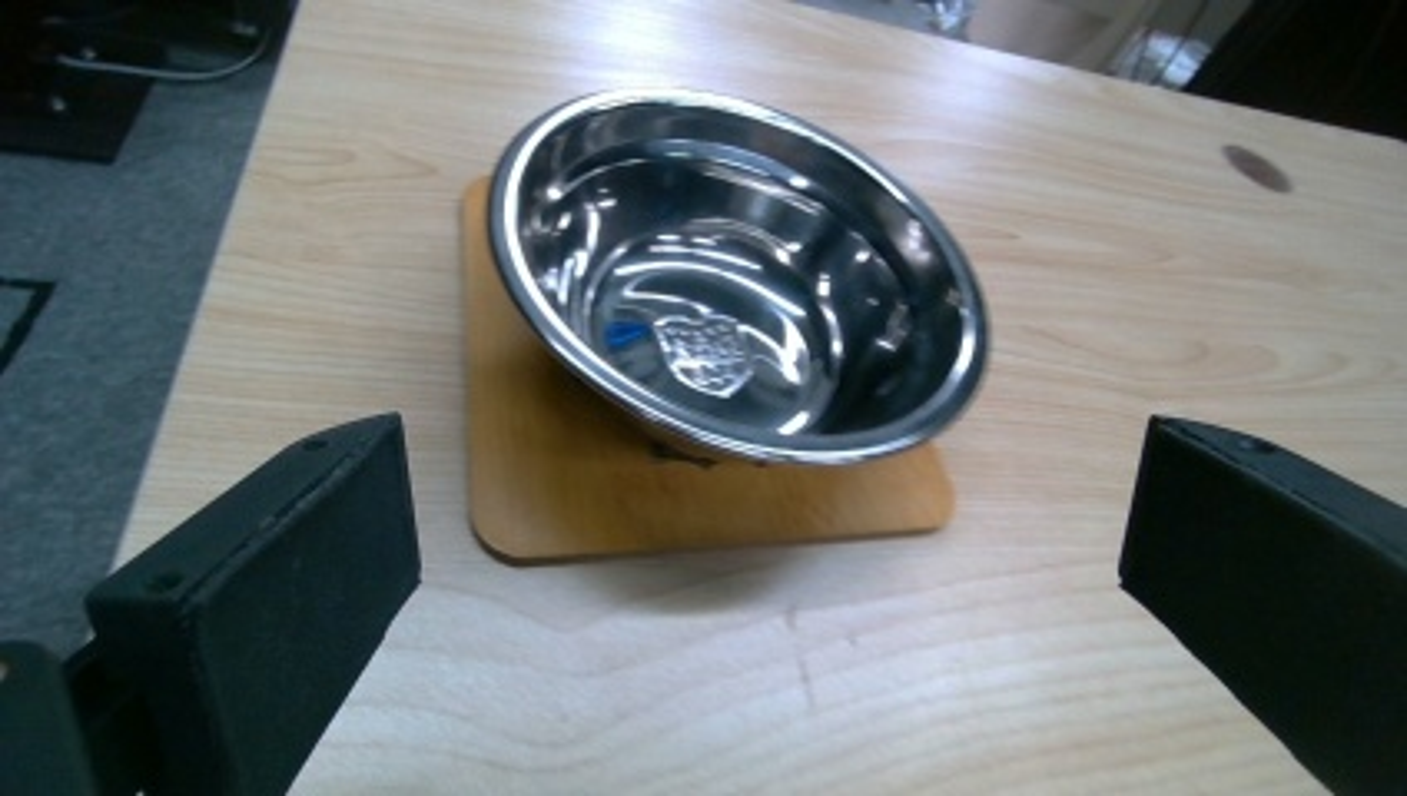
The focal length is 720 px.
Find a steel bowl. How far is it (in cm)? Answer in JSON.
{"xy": [741, 280], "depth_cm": 24.4}
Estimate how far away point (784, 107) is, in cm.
34.3
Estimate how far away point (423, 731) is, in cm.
14.7
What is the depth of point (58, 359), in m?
0.85
